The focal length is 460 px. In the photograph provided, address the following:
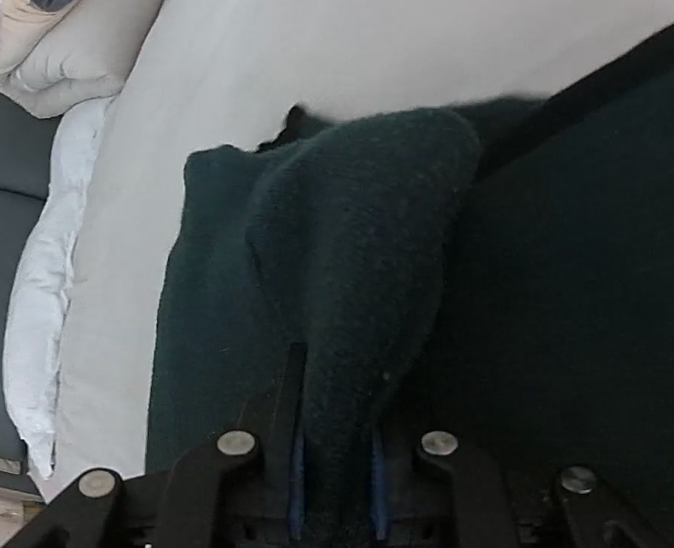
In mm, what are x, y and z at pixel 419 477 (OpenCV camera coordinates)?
(15, 38, 79)

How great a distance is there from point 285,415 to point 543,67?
126 mm

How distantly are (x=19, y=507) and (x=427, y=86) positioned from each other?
5.727 ft

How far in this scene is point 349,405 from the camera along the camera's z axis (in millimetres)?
101

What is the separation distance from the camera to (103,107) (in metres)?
1.11

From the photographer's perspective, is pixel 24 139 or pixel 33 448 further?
pixel 24 139

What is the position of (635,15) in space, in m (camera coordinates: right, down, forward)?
(0.089, -0.074, 0.100)

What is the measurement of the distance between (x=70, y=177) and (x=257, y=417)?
127.7cm

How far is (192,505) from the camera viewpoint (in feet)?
0.22

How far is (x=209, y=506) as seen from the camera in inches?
2.60

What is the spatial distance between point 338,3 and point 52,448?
107.3 centimetres

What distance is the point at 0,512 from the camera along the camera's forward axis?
113.6 cm

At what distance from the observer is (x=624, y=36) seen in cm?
10.3

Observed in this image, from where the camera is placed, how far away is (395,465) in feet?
0.27

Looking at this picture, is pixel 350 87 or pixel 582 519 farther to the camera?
pixel 350 87

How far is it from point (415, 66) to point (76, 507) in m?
0.19

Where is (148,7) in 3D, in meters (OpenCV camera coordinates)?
(-0.506, -0.696, 1.009)

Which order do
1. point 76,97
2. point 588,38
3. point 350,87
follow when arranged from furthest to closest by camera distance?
point 76,97, point 350,87, point 588,38

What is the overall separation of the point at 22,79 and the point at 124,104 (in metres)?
0.56

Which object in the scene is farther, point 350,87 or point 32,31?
point 32,31

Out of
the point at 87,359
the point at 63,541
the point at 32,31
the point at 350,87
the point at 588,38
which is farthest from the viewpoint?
the point at 32,31

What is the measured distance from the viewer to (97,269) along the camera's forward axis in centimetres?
71.7

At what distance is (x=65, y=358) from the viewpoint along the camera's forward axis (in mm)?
862
